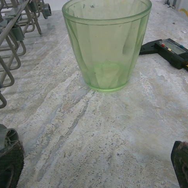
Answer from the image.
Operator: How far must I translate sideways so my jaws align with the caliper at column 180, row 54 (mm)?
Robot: 116 millimeters to the right.
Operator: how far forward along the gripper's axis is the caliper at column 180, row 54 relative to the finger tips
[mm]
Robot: 143 millimeters more.
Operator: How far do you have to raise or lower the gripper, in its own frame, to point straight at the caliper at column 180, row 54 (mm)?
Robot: Nudge it 30 millimeters up.
